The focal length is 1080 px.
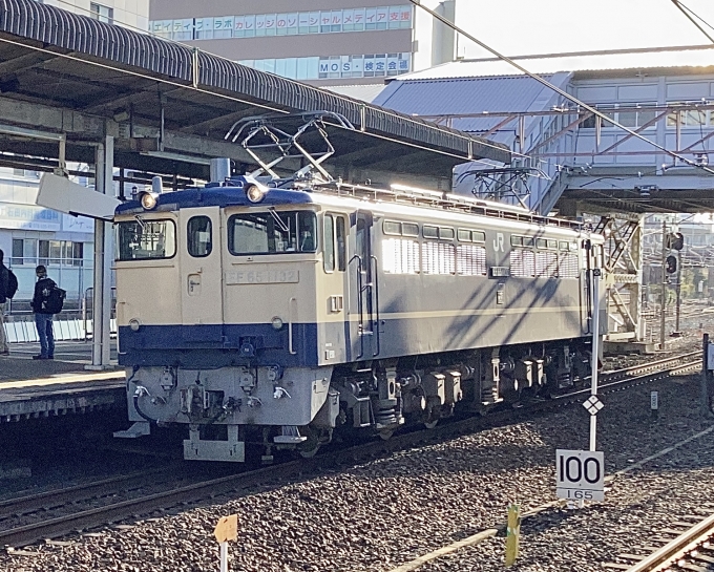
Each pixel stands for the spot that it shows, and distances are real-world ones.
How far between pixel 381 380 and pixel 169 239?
11.5 feet

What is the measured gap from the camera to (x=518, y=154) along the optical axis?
23.9 metres

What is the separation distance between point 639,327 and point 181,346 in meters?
25.4

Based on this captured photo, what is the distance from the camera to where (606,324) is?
950 inches

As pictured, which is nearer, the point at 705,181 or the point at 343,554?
the point at 343,554

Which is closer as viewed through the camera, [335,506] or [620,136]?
[335,506]

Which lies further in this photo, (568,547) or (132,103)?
(132,103)

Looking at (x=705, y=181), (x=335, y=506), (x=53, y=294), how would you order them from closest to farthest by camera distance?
1. (x=335, y=506)
2. (x=53, y=294)
3. (x=705, y=181)

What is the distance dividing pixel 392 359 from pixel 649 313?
42744mm

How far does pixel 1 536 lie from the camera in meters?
10.1

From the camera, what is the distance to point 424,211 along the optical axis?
620 inches

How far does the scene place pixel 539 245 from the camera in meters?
19.8

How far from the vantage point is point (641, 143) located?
32531mm

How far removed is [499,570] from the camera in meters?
9.15

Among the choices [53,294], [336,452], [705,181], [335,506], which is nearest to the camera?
[335,506]

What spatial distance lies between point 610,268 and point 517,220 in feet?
42.9

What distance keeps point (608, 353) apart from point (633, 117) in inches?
302

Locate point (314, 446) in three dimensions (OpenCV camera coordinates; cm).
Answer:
(-56, 210, 1406)

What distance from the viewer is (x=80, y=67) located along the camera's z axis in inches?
584

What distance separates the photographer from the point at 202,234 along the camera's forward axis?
13.8 metres

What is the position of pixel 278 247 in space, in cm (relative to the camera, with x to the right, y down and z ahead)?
(-97, -48, 1338)

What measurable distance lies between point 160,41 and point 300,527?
780cm

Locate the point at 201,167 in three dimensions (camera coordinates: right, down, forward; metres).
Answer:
(-3.21, -2.44, 22.19)
